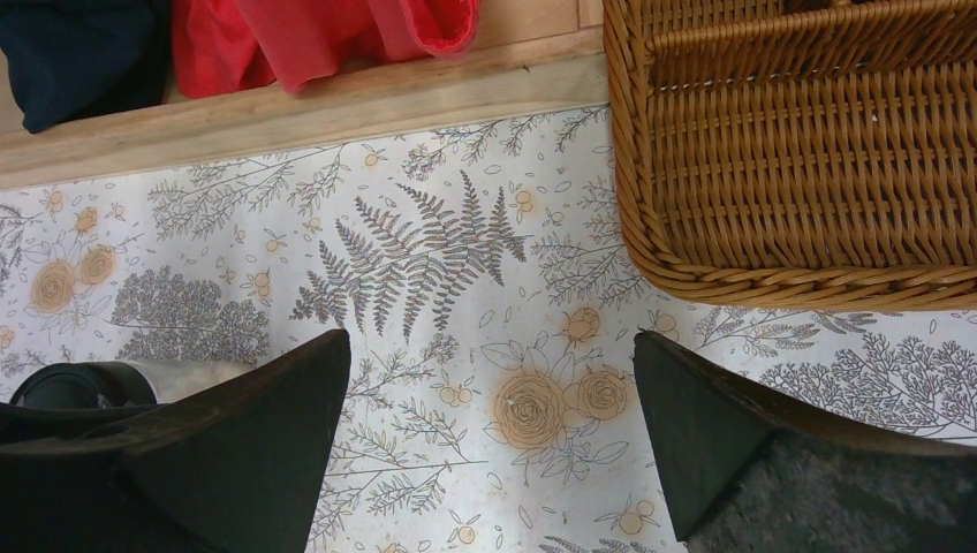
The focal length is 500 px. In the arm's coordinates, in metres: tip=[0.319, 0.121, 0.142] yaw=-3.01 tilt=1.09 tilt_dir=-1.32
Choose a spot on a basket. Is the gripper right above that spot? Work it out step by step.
Basket: at (795, 118)
Where the gripper would land: (547, 359)
Gap right in the picture: about 0.138 m
Gap up in the picture: about 0.126 m
Picture right, in the arm's axes = (cos(yaw), sin(yaw)) = (cos(-3.01), sin(-3.01)) = (-0.991, -0.131)
Picture up, in the arm's axes = (-sin(yaw), cos(yaw)) = (0.131, -0.991)
Move = gap right * picture right + gap up * picture up = 0.138 * (-0.991, -0.131) + 0.126 * (0.131, -0.991) = (-0.120, -0.143) m
Target = tip + move = (0.319, 0.121) + (-0.120, -0.143) = (0.199, -0.022) m
Length of the move = sqrt((-0.120)^2 + (-0.143)^2) = 0.187 m
Lined up (within 0.02 m)? 0.187 >= 0.02, so no
